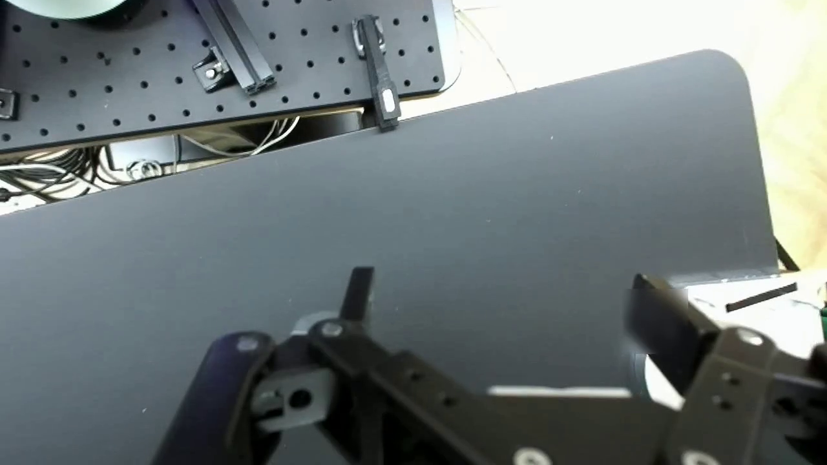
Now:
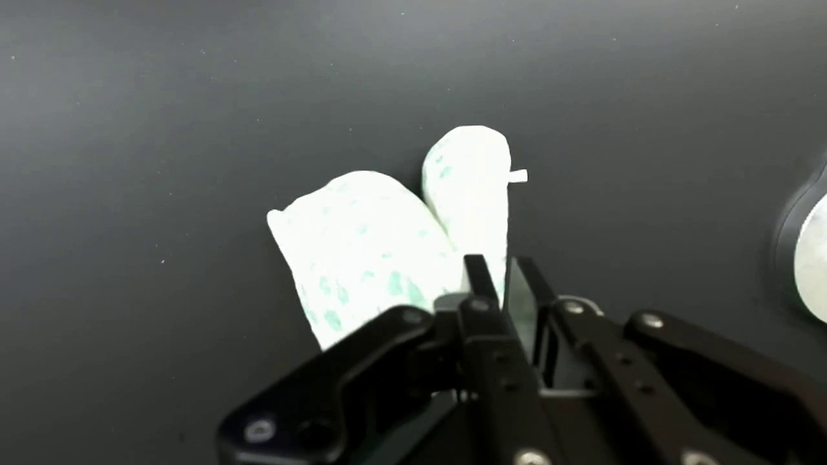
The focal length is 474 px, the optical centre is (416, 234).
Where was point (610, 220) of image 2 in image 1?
[499, 351]
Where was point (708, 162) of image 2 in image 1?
[572, 302]
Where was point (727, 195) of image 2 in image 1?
[590, 325]
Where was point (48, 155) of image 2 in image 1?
[54, 338]
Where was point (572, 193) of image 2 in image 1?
[467, 333]
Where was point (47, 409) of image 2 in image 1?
out of view
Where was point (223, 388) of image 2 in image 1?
out of view
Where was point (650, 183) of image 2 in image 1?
[528, 321]
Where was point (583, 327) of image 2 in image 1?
on the gripper
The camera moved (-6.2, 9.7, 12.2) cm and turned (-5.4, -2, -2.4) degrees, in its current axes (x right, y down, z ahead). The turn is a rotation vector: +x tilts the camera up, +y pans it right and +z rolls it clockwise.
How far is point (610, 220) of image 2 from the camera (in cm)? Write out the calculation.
Same point in image 1: (499, 351)
Lens distortion: small
With the camera's turn undone = (499, 351) rotated by (5.4, 2, 2.4) degrees = (510, 309)
Disparity in x = 510 - 610 = -100 px
Pixels from centre = 510 - 416 = 94 px
Depth = (focal length * move right - pixels from centre * move ahead) / disparity = (474 * (-6.2) - 94 * 12.2) / (-100) = (-2938.8 - 1146.8) / (-100) = -4085.6 / (-100) = 40.9 cm
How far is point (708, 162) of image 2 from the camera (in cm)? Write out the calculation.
Same point in image 1: (572, 302)
Lens distortion: small
With the camera's turn undone = (572, 302) rotated by (5.4, 2, 2.4) degrees = (587, 264)
Disparity in x = 587 - 708 = -121 px
Pixels from centre = 587 - 416 = 171 px
Depth = (focal length * move right - pixels from centre * move ahead) / disparity = (474 * (-6.2) - 171 * 12.2) / (-121) = (-2938.8 - 2086.2) / (-121) = -5025 / (-121) = 41.5 cm
